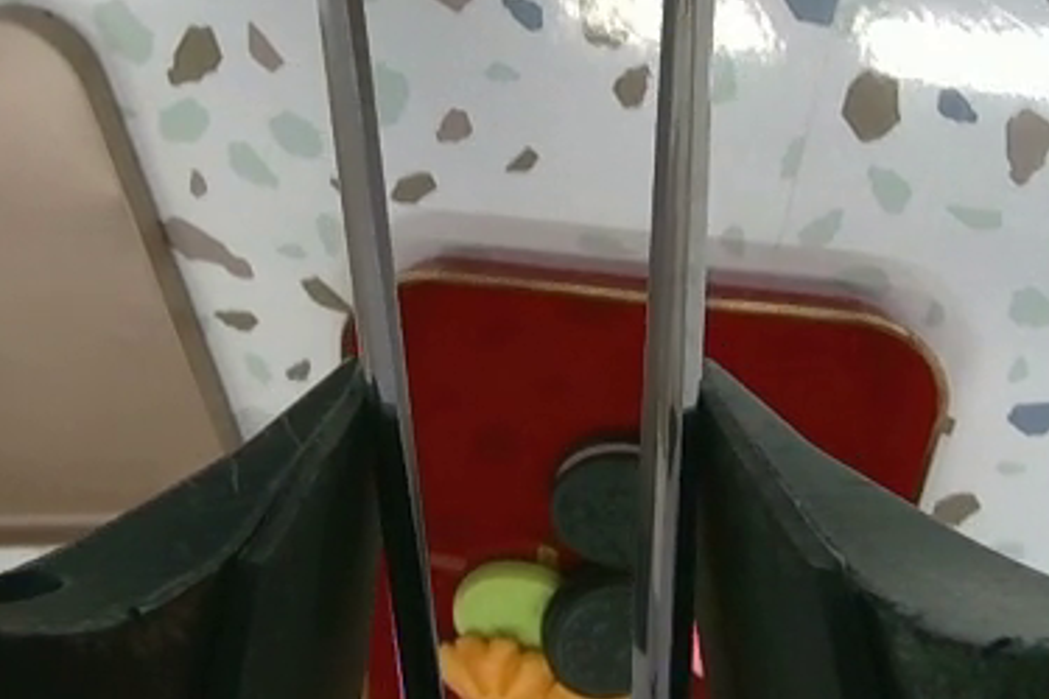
Q: Before I do anything, I need to know how wide the green cookie @ column 504, row 596 is. [centimeters] Round it.
A: 3
